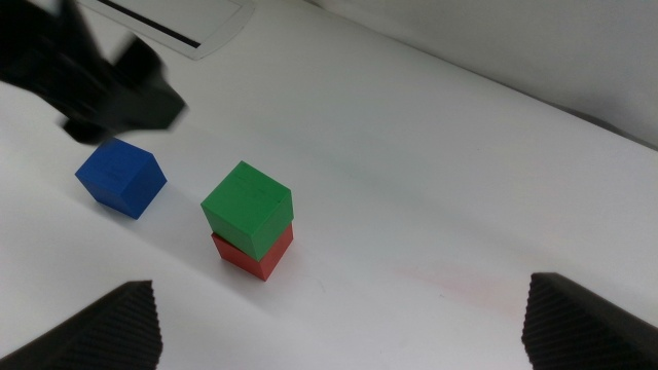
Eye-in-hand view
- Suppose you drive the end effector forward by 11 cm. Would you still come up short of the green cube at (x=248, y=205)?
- yes
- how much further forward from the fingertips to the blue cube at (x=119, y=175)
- 30.9 cm
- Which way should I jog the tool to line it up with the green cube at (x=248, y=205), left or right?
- left
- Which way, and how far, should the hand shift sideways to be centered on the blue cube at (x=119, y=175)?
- left by 20.3 cm
